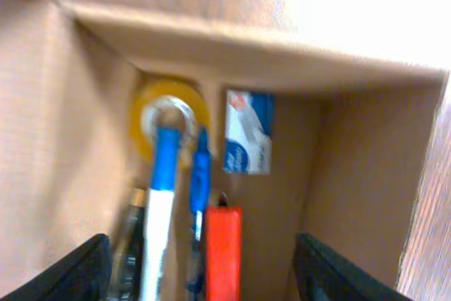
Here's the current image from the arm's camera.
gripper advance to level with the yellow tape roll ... 10.4 centimetres
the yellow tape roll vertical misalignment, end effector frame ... 3.1 centimetres up
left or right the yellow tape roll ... left
